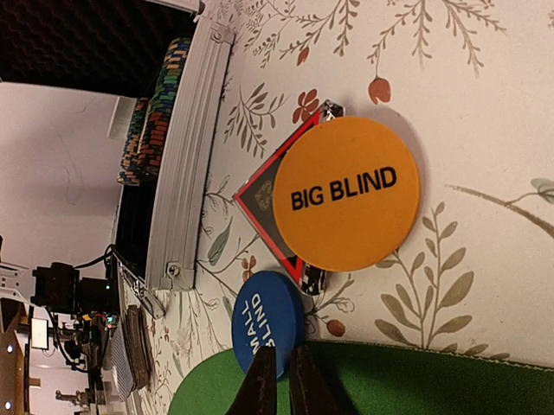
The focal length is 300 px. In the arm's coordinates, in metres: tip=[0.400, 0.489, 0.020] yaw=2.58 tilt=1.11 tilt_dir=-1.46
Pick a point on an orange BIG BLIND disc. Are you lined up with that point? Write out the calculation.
Orange BIG BLIND disc: at (347, 188)
Spot straight below the gripper: (290, 355)
Error right in the picture ~ 0.033 m
Error up in the picture ~ 0.051 m
Picture right, in the arm's axes = (cos(yaw), sin(yaw)) = (cos(2.58), sin(2.58)) = (-0.846, 0.533)
Picture up, in the arm's axes = (-sin(yaw), cos(yaw)) = (-0.533, -0.846)
Move = error right * picture right + error up * picture up = 0.033 * (-0.846, 0.533) + 0.051 * (-0.533, -0.846) = (-0.055, -0.026) m
Target = tip + move = (0.400, 0.489) + (-0.055, -0.026) = (0.345, 0.463) m
Length of the move = sqrt((-0.055)**2 + (-0.026)**2) = 0.061 m
Lined up (within 0.02 m)? 0.061 >= 0.02, so no
